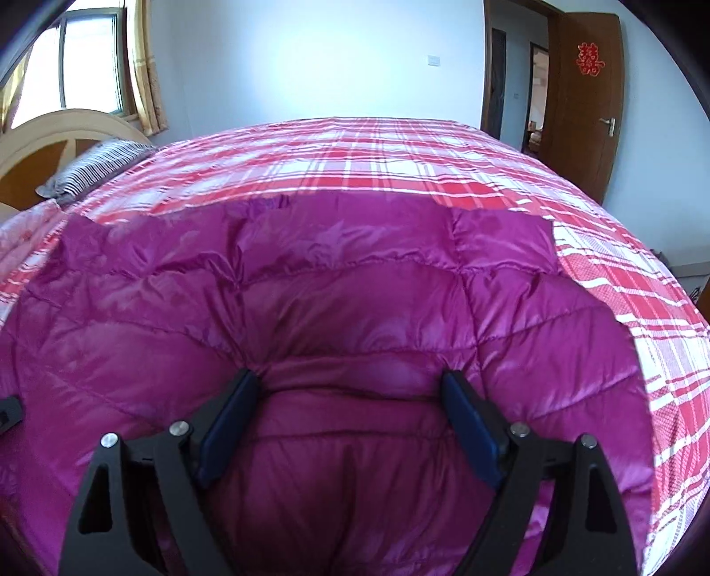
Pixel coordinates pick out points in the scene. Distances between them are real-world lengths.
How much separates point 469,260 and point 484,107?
2352 mm

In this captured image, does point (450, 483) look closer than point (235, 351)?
Yes

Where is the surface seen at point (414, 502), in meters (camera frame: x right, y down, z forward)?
(0.023, 0.068, 0.072)

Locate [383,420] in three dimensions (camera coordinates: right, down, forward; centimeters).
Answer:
(1.4, 4.4, 9.3)

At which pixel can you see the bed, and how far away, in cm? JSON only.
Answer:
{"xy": [399, 160], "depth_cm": 39.2}

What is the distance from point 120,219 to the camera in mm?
328

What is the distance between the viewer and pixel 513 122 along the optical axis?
107.02 inches

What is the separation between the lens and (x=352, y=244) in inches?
5.10

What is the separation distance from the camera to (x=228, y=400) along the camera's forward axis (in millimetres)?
81

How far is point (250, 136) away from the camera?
72.1cm

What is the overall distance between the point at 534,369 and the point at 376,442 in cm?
7.6

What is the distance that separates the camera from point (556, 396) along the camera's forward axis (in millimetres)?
89

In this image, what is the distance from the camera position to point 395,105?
64.61 inches

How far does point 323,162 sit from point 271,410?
1.271 ft

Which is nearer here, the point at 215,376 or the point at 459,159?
the point at 215,376

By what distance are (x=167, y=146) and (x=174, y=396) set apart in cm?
157.9

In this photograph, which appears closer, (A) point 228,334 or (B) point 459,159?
(A) point 228,334

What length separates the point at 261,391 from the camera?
10.1cm
